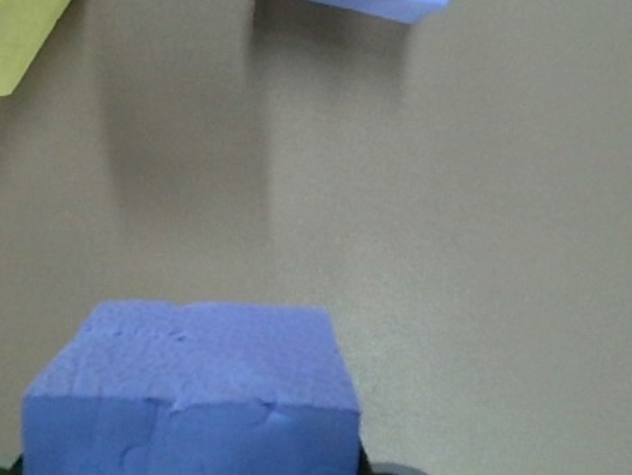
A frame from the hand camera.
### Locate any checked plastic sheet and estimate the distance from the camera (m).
I can't spot any checked plastic sheet.

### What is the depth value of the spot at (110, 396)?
Depth: 0.110 m.

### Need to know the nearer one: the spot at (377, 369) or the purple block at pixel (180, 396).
Closer: the purple block at pixel (180, 396)

